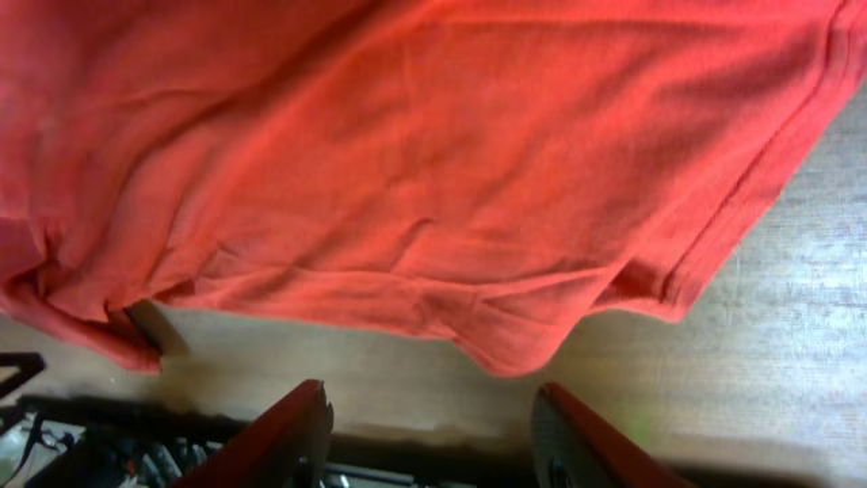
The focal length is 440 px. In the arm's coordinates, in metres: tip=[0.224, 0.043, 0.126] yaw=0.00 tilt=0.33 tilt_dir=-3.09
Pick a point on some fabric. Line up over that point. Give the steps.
Fabric: at (462, 171)
Spot straight below the gripper: (521, 206)
Gap right in the picture: about -0.029 m
Gap up in the picture: about 0.012 m
Picture right, in the arm's axes = (cos(yaw), sin(yaw)) = (cos(0.00), sin(0.00)) = (1.000, 0.000)
Picture up, in the arm's axes = (-sin(yaw), cos(yaw)) = (0.000, 1.000)
Move = gap right * picture right + gap up * picture up = -0.029 * (1.000, 0.000) + 0.012 * (0.000, 1.000) = (-0.029, 0.012) m
Target = tip + move = (0.224, 0.043) + (-0.029, 0.012) = (0.195, 0.055) m
Length of the move = sqrt((-0.029)^2 + 0.012^2) = 0.031 m
Lined up already (within 0.02 m)? 0.031 >= 0.02, so no
